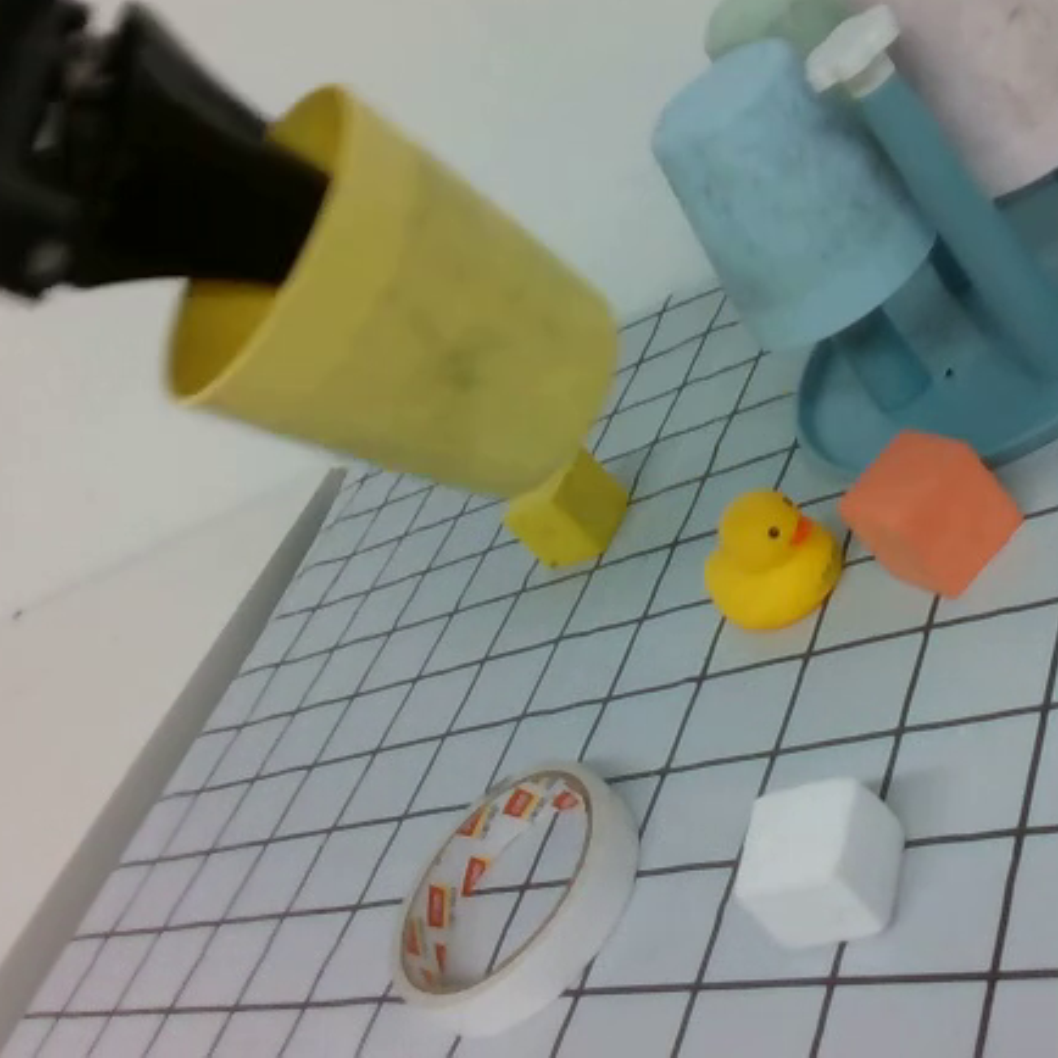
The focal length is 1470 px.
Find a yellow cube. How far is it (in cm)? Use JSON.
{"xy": [566, 520], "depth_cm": 63.1}
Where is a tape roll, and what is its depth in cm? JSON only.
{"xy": [491, 1003], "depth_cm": 43.4}
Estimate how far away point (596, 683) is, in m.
0.56
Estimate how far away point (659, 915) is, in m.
0.43
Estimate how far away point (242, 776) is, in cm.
73.2
